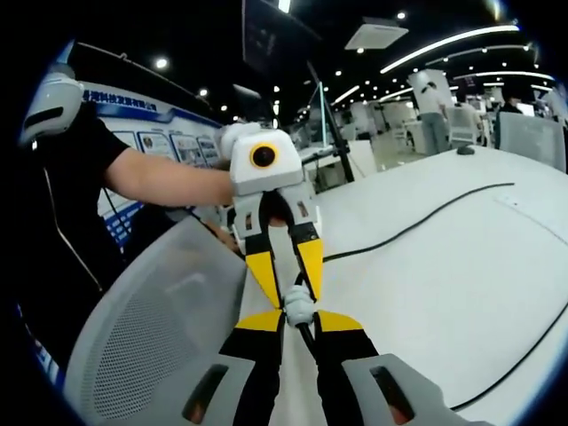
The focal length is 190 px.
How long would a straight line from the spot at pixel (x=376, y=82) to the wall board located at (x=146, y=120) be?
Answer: around 5.71 metres
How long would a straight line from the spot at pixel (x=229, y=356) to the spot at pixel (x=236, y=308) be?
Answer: around 0.27 metres
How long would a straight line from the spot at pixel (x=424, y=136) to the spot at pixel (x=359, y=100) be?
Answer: around 3.02 metres
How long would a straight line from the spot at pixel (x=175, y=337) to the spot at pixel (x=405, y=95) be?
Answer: around 6.16 metres
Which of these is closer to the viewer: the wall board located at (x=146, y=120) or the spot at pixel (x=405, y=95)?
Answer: the wall board located at (x=146, y=120)
